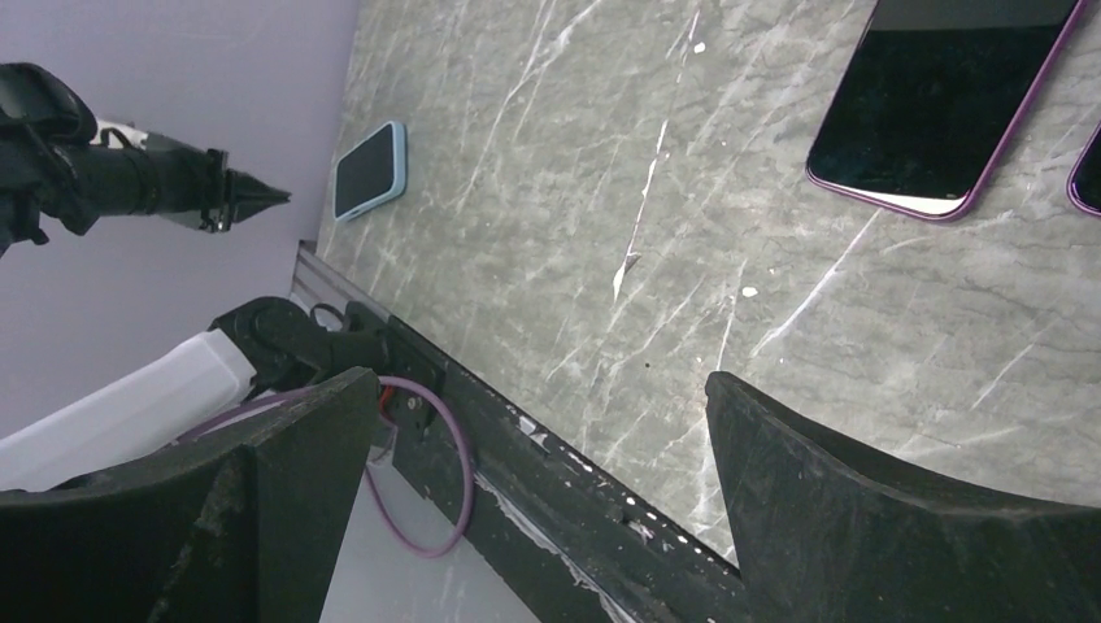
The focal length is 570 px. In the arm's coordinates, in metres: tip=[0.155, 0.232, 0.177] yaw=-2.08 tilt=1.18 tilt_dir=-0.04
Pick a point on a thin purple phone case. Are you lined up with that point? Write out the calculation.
Thin purple phone case: at (961, 210)
Where the gripper would land if it went straight down: (814, 375)
Error right in the image: about 0.062 m
Error up in the image: about 0.064 m
Image right, in the arm's axes = (cos(yaw), sin(yaw)) = (cos(-2.08), sin(-2.08)) = (-0.487, -0.873)
Image up, in the arm's axes = (-sin(yaw), cos(yaw)) = (0.873, -0.487)
Move = error right * image right + error up * image up = 0.062 * (-0.487, -0.873) + 0.064 * (0.873, -0.487) = (0.026, -0.085) m
New position = tip + move = (0.155, 0.232) + (0.026, -0.085) = (0.181, 0.147) m
Distance to move = sqrt(0.026^2 + (-0.085)^2) = 0.089 m
Lined up (within 0.02 m)? 0.089 >= 0.02, so no
